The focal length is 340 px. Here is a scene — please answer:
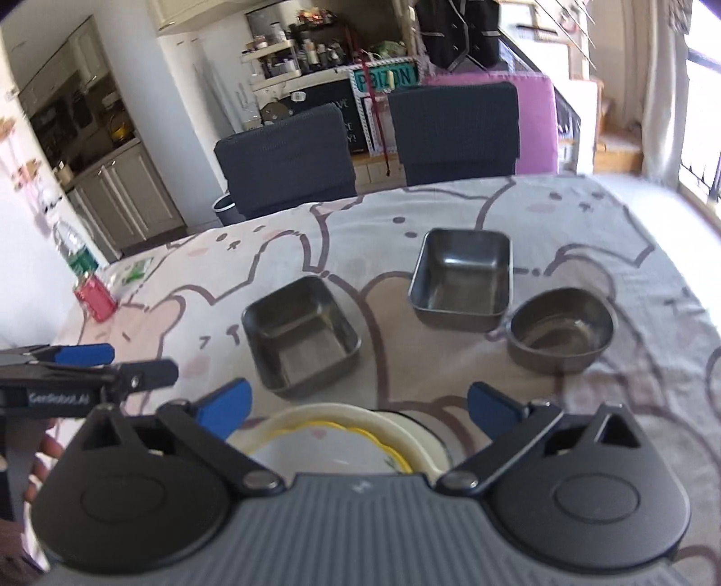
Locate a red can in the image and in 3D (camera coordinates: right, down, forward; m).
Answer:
(95, 302), at (-0.509, -0.006, 0.495)

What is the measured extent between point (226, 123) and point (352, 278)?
2331 mm

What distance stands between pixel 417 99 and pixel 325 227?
1.872 ft

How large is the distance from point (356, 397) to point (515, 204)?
38.8 centimetres

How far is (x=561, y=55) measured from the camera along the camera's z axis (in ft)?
4.241

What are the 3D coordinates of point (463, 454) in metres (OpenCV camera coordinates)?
(0.087, 0.127, 0.257)

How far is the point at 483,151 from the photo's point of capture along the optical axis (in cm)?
88.8

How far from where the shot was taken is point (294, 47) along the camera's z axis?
5.036 feet

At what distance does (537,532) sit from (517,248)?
16.88 inches

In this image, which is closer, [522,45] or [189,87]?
[522,45]

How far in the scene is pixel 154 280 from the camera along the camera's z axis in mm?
568

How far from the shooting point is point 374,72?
1536mm

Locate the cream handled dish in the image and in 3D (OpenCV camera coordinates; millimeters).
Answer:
(419, 433), at (44, 95, 234)

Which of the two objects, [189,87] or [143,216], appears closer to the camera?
[189,87]

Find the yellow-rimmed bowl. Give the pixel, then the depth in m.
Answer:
[334,446], 0.225 m

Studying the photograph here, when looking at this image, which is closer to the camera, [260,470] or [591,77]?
[260,470]

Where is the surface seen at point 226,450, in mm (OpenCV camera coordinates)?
(-29, 32, 65)

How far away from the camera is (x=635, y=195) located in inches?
61.94

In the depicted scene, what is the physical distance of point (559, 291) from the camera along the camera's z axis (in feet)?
0.963

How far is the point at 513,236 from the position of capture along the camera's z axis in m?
0.425
